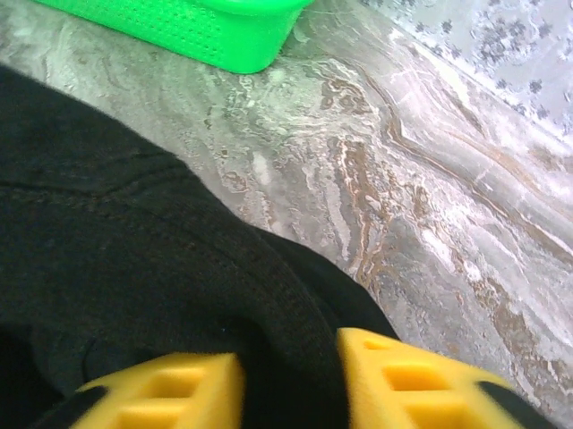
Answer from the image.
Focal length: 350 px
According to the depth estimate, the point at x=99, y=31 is 0.33 m from the camera.
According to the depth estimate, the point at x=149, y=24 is 0.30 m from the camera.
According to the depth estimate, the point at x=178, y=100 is 0.31 m from the camera.
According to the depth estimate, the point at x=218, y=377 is 0.07 m from the camera.
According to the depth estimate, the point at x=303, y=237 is 0.27 m from the camera.
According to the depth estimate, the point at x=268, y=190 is 0.28 m from the camera.
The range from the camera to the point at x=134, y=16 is 0.30 m.
